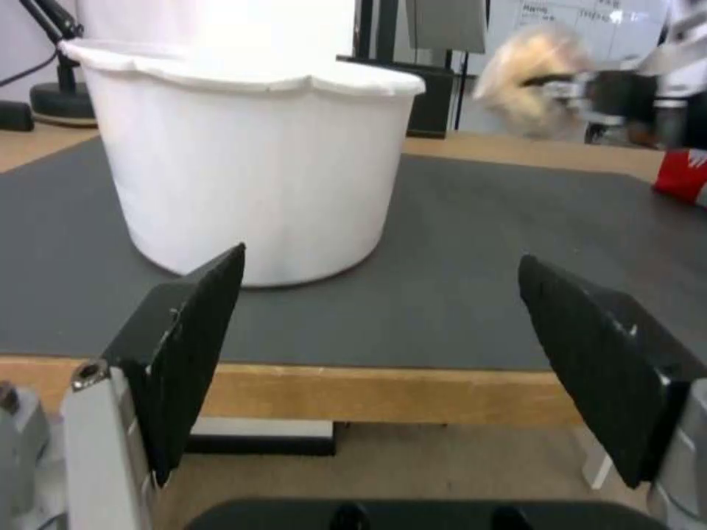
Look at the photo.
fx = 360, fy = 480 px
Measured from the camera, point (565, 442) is 1216 millimeters away.
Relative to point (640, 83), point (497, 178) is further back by 206 millimeters.
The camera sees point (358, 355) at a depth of 182 millimeters.
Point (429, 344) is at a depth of 193 millimeters.
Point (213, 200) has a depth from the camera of 188 millimeters.
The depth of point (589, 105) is 285 millimeters.
